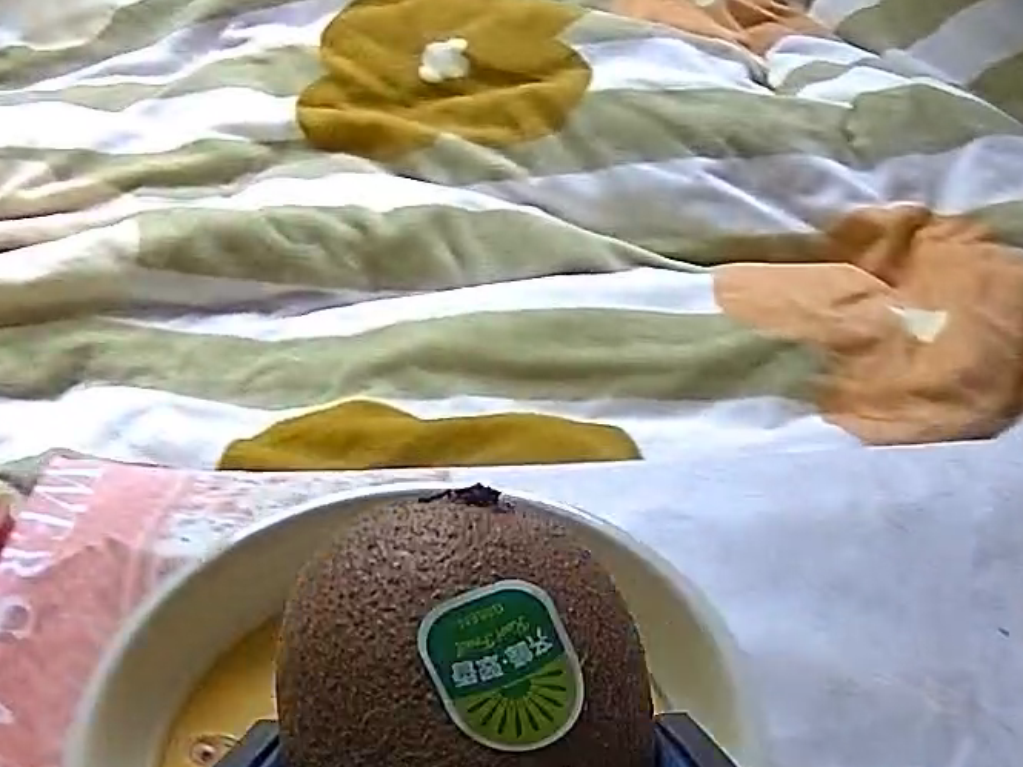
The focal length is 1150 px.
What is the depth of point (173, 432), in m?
0.75
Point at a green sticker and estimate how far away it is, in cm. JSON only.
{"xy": [496, 650], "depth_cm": 13.1}
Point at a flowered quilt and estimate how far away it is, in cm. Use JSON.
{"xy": [873, 179], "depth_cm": 84.6}
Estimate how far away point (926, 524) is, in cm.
40.2
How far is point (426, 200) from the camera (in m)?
0.87
